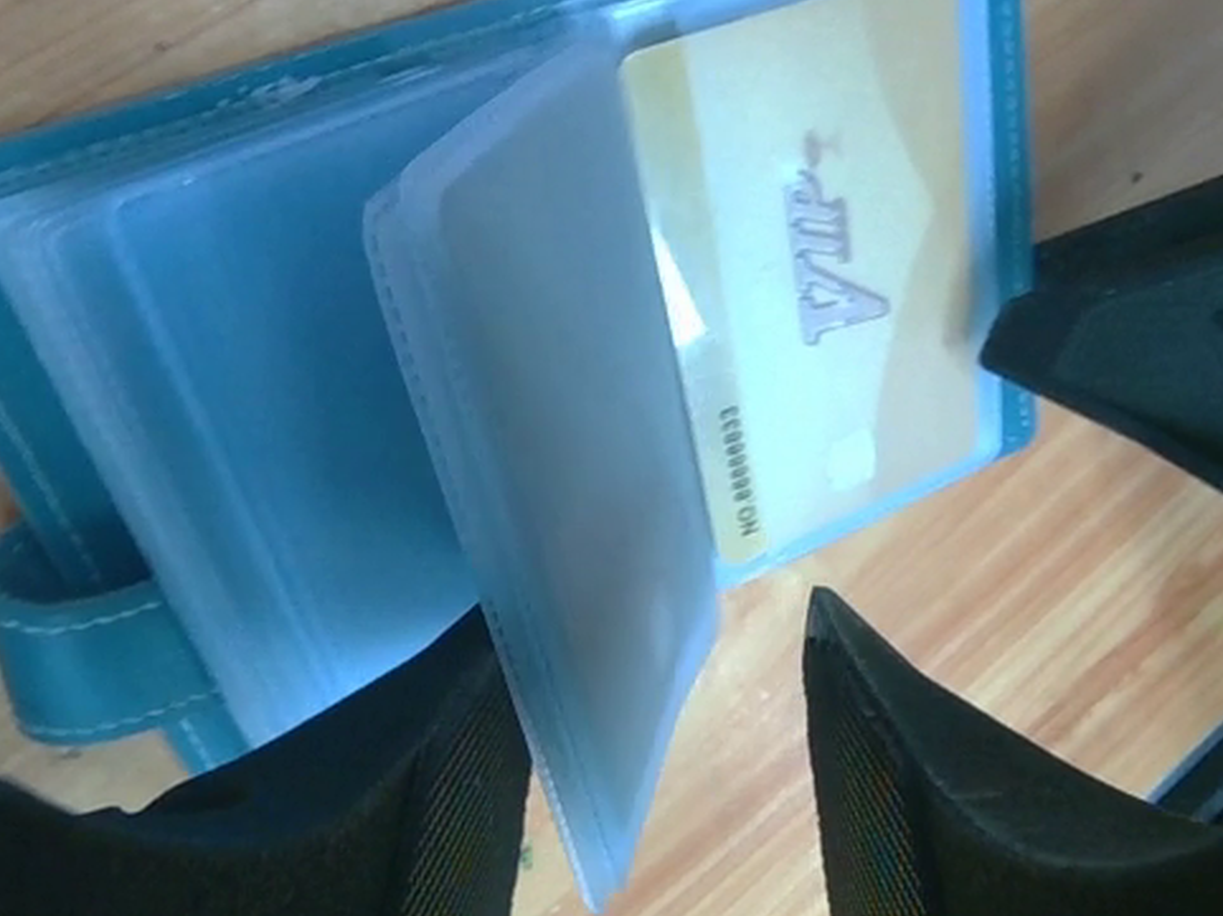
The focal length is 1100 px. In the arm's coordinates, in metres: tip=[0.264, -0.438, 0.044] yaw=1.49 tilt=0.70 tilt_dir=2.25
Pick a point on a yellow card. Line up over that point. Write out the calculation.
Yellow card: pixel (800, 143)
Going straight down, the gripper lands at: (665, 590)
Offset right in the image ~ 0.032 m
Offset up in the image ~ 0.056 m
Image right, in the arm's axes = (cos(yaw), sin(yaw)) = (cos(1.49), sin(1.49)) = (0.081, 0.997)
Image up, in the arm's axes = (-sin(yaw), cos(yaw)) = (-0.997, 0.081)
Move = offset right * image right + offset up * image up = 0.032 * (0.081, 0.997) + 0.056 * (-0.997, 0.081) = (-0.053, 0.036) m
New position = tip + move = (0.264, -0.438) + (-0.053, 0.036) = (0.211, -0.402) m
Length of the move = sqrt((-0.053)**2 + 0.036**2) = 0.064 m
Already lined up (within 0.02 m)? 0.064 >= 0.02, so no
